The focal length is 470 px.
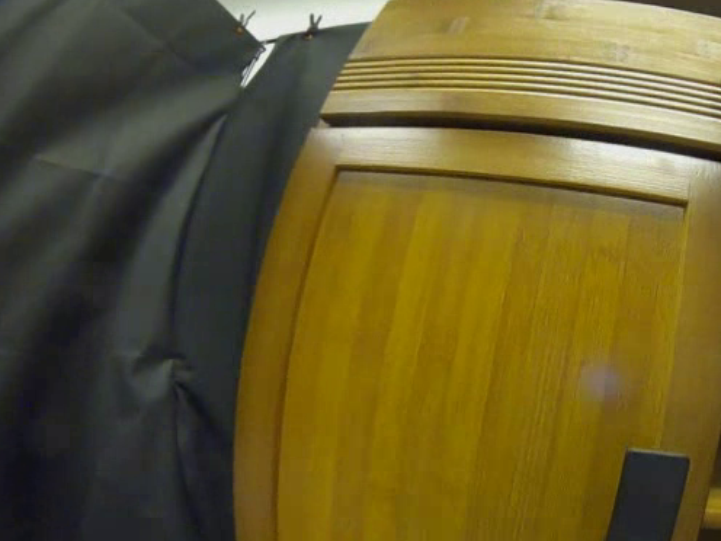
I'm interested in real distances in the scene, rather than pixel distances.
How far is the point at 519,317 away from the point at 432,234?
0.218 ft

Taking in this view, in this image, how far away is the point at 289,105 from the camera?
1.059 meters

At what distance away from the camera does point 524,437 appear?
0.194 meters

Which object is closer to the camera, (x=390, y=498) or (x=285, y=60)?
(x=390, y=498)

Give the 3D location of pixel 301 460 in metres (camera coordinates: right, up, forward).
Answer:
(-0.040, -0.114, 0.240)

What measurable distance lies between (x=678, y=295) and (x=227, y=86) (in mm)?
1209

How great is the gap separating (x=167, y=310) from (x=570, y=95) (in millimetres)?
922

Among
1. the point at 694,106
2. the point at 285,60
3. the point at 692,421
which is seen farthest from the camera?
the point at 285,60

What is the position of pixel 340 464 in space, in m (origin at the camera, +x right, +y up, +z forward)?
(-0.017, -0.113, 0.230)

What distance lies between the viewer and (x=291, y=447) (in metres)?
0.244

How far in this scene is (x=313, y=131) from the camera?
291 mm

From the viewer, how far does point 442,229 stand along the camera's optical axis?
23.6 centimetres

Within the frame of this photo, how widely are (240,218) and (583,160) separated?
35.69 inches

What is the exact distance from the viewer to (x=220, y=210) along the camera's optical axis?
102.6 cm

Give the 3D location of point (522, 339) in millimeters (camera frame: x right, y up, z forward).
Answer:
(75, -37, 205)

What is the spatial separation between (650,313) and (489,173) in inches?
4.54

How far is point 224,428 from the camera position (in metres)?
0.960

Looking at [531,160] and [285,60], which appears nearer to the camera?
[531,160]

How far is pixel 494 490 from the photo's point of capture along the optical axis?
0.193 m

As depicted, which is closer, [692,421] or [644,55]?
[692,421]

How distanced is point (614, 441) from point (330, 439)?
146mm

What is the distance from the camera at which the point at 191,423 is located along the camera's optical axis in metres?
0.932

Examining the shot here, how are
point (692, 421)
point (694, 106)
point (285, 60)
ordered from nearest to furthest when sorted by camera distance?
point (692, 421) < point (694, 106) < point (285, 60)
